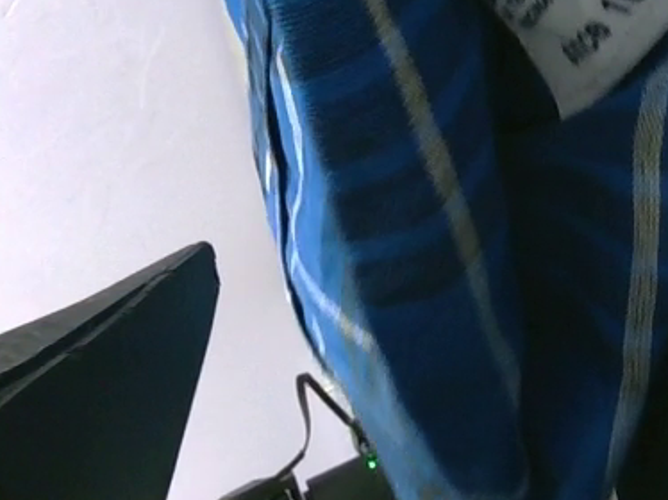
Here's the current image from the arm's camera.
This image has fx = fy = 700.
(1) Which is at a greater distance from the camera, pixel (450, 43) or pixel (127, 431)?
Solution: pixel (127, 431)
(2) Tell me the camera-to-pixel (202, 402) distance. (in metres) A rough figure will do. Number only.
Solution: 0.81
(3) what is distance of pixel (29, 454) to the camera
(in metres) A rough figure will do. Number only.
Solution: 0.09
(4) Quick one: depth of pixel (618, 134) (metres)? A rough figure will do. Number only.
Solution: 0.08
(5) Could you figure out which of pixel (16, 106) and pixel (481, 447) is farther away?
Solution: pixel (16, 106)
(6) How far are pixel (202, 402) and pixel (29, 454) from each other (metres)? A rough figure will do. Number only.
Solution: 0.75
